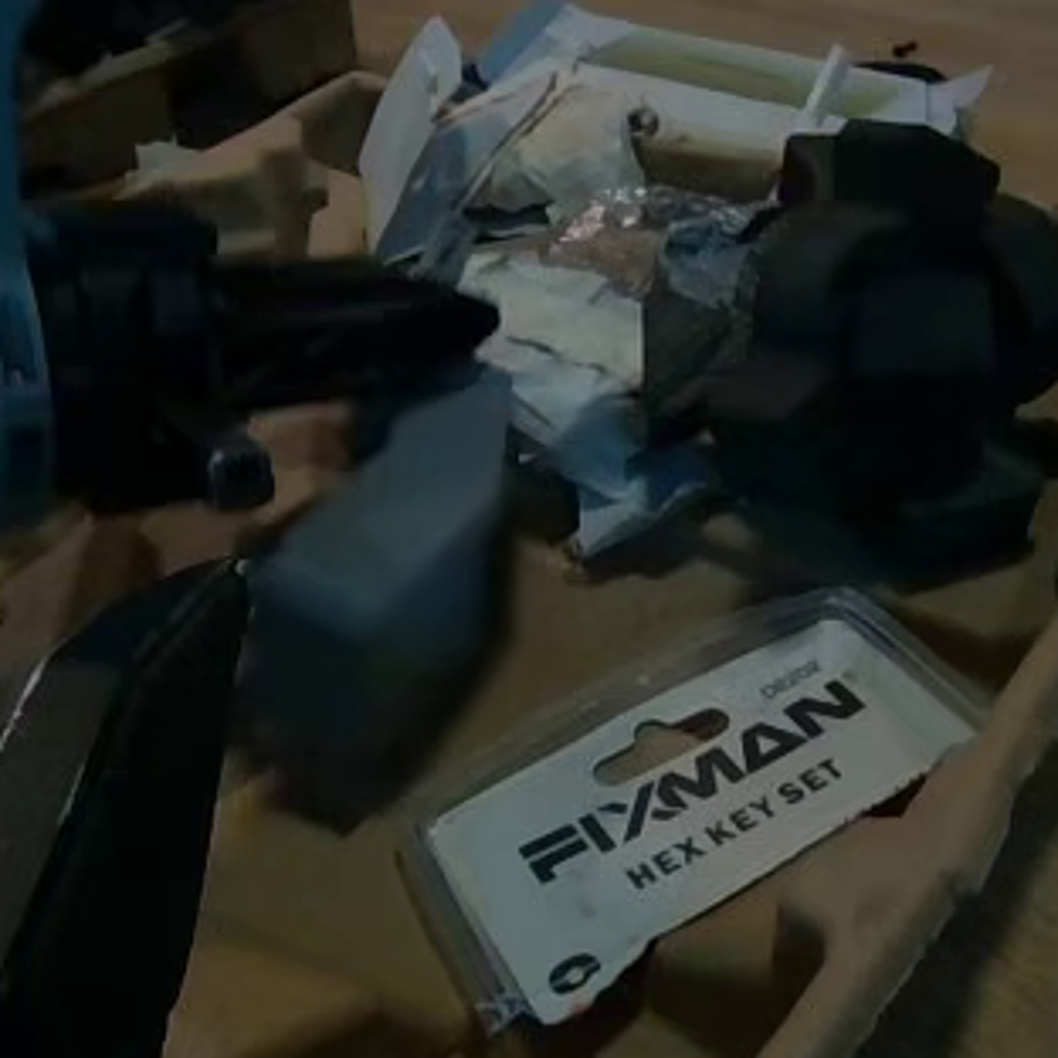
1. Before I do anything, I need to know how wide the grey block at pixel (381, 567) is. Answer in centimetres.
5.2
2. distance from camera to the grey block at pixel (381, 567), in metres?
0.296
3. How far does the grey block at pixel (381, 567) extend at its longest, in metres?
0.102
